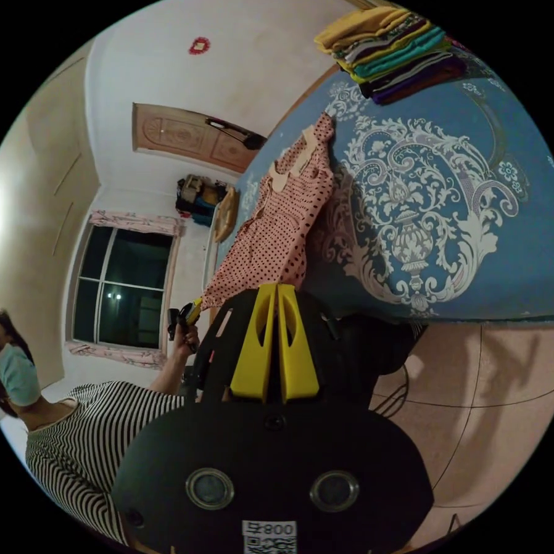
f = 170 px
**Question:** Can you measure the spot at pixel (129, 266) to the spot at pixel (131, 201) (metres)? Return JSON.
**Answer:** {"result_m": 1.97}

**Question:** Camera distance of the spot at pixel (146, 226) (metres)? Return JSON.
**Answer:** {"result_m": 4.04}

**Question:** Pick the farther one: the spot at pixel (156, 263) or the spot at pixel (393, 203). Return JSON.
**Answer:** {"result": "spot at pixel (156, 263)"}

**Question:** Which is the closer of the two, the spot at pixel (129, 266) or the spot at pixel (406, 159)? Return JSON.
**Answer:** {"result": "spot at pixel (406, 159)"}

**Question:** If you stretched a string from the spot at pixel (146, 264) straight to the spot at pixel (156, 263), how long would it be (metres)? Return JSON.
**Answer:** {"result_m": 0.31}

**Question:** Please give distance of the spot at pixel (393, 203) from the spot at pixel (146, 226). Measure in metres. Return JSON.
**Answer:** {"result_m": 5.62}

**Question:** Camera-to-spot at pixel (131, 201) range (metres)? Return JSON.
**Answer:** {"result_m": 3.79}

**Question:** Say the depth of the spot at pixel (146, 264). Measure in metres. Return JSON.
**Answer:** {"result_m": 4.16}

